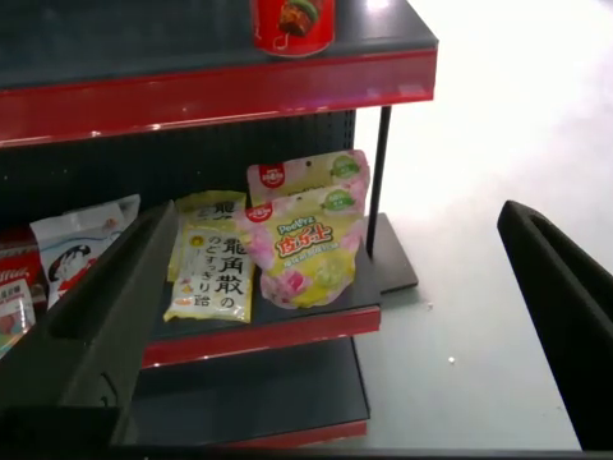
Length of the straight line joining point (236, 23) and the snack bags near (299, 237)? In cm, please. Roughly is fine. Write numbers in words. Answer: twenty-nine centimetres
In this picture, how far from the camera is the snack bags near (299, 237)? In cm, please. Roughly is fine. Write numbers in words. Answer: fifty-seven centimetres
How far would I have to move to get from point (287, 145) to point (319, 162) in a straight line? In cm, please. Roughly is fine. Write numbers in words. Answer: twenty-one centimetres
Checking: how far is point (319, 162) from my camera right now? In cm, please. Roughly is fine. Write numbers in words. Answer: fifty-nine centimetres
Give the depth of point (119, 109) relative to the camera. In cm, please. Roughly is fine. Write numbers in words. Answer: thirty-two centimetres
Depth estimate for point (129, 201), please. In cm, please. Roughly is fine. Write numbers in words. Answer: seventy-seven centimetres
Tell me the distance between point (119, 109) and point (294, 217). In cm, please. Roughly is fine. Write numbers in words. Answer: twenty-eight centimetres
